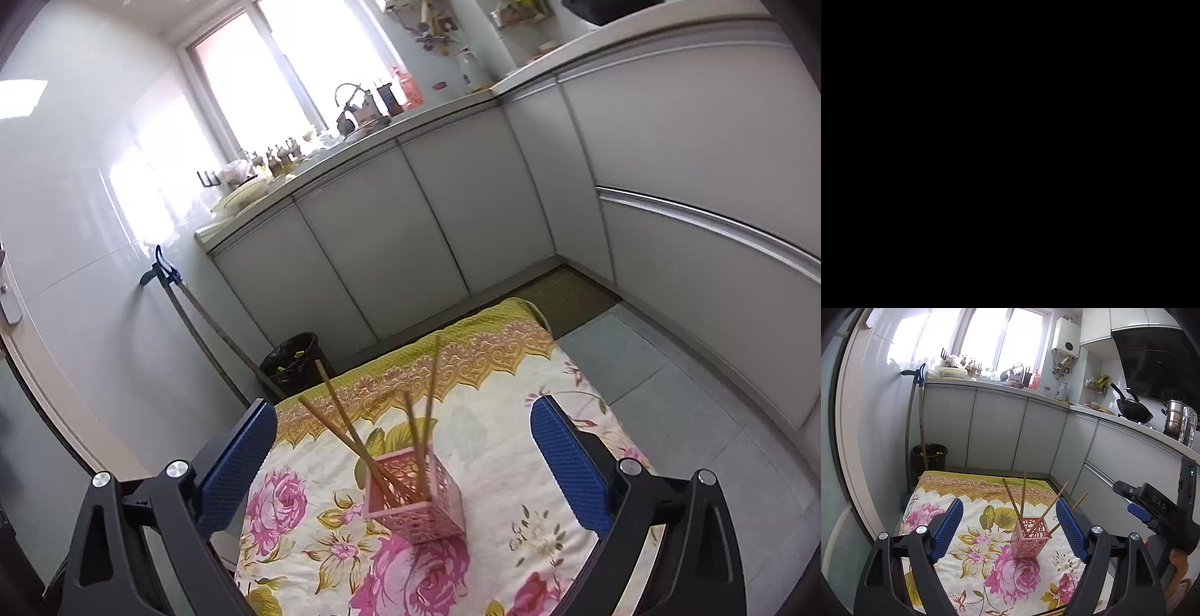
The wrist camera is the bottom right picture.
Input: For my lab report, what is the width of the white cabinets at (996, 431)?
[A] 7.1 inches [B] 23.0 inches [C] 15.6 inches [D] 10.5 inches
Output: C
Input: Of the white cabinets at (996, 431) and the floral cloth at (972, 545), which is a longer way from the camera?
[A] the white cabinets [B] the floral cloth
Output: A
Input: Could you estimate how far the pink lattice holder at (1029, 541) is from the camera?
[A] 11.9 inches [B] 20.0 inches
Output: A
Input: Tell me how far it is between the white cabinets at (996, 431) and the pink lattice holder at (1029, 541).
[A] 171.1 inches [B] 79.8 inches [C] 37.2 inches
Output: C
